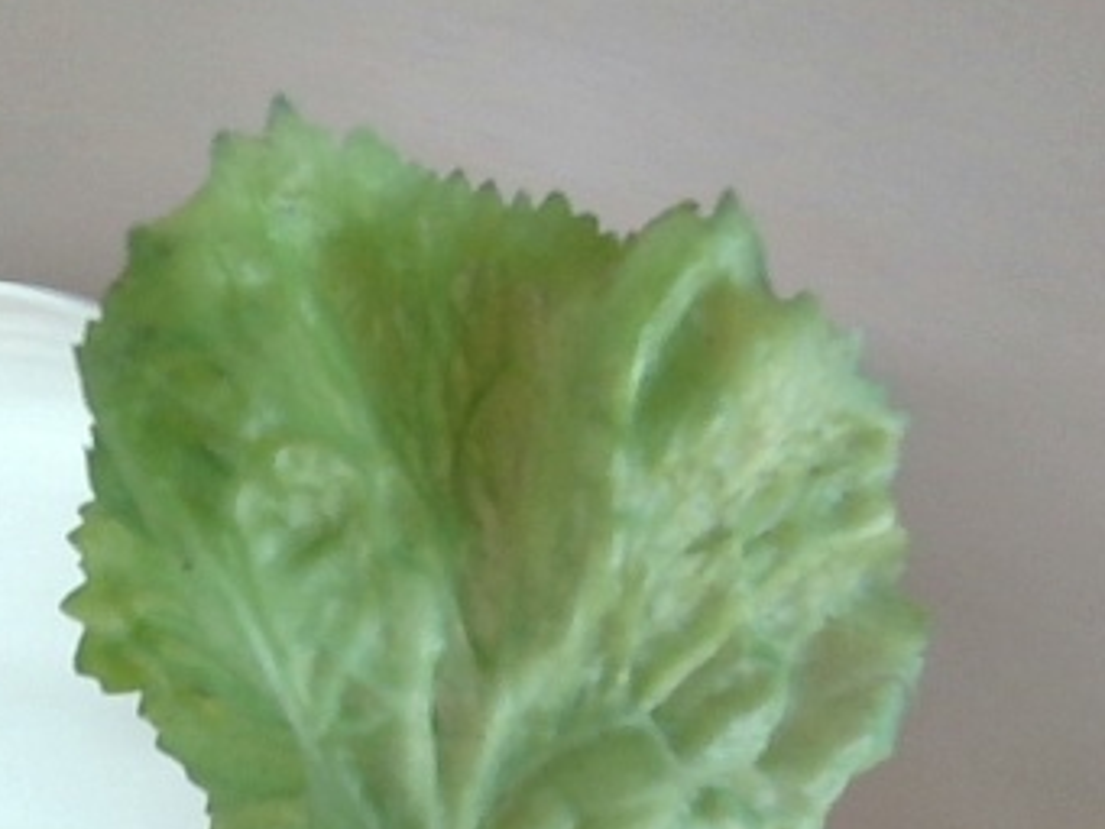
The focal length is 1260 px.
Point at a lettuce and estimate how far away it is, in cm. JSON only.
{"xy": [490, 542], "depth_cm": 13.1}
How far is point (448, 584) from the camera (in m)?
0.131
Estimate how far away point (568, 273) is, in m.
0.133
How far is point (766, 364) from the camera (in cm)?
13.2
